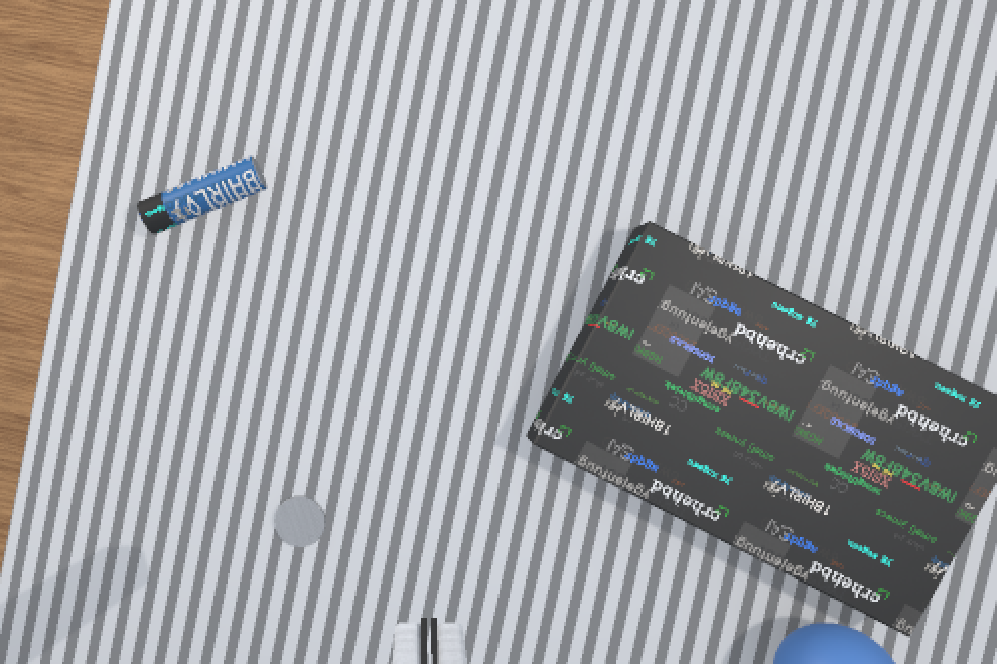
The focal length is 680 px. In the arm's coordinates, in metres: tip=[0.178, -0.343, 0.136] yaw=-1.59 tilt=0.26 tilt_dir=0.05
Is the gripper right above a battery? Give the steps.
Battery: pixel (202, 196)
Spot straight below the gripper: (432, 478)
Error right in the picture ≈ -0.089 m
Error up in the picture ≈ 0.116 m
Picture right, in the arm's axes = (cos(yaw), sin(yaw)) = (cos(-1.59), sin(-1.59)) = (-0.019, -1.000)
Picture up, in the arm's axes = (-sin(yaw), cos(yaw)) = (1.000, -0.019)
Move = error right * picture right + error up * picture up = -0.089 * (-0.019, -1.000) + 0.116 * (1.000, -0.019) = (0.118, 0.087) m
New position = tip + move = (0.178, -0.343) + (0.118, 0.087) = (0.296, -0.256) m
Distance to move = sqrt(0.118^2 + 0.087^2) = 0.147 m
Lined up (within 0.02 m)? 0.147 >= 0.02, so no
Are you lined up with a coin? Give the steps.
Coin: pixel (299, 522)
Spot straight below the gripper: (432, 478)
Error right in the picture ≈ -0.056 m
Error up in the picture ≈ -0.017 m
Picture right, in the arm's axes = (cos(yaw), sin(yaw)) = (cos(-1.59), sin(-1.59)) = (-0.019, -1.000)
Picture up, in the arm's axes = (-sin(yaw), cos(yaw)) = (1.000, -0.019)
Move = error right * picture right + error up * picture up = -0.056 * (-0.019, -1.000) + (-0.017) * (1.000, -0.019) = (-0.016, 0.056) m
New position = tip + move = (0.178, -0.343) + (-0.016, 0.056) = (0.162, -0.287) m
Distance to move = sqrt((-0.016)^2 + 0.056^2) = 0.058 m
Lined up (within 0.02 m)? 0.058 >= 0.02, so no
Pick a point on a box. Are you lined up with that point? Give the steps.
Box: pixel (778, 427)
Spot straight below the gripper: (432, 478)
Error right in the picture ≈ 0.130 m
Error up in the picture ≈ 0.023 m
Picture right, in the arm's axes = (cos(yaw), sin(yaw)) = (cos(-1.59), sin(-1.59)) = (-0.019, -1.000)
Picture up, in the arm's axes = (-sin(yaw), cos(yaw)) = (1.000, -0.019)
Move = error right * picture right + error up * picture up = 0.130 * (-0.019, -1.000) + 0.023 * (1.000, -0.019) = (0.021, -0.130) m
New position = tip + move = (0.178, -0.343) + (0.021, -0.130) = (0.199, -0.473) m
Distance to move = sqrt(0.021^2 + (-0.130)^2) = 0.132 m
Lined up (within 0.02 m)? 0.132 >= 0.02, so no
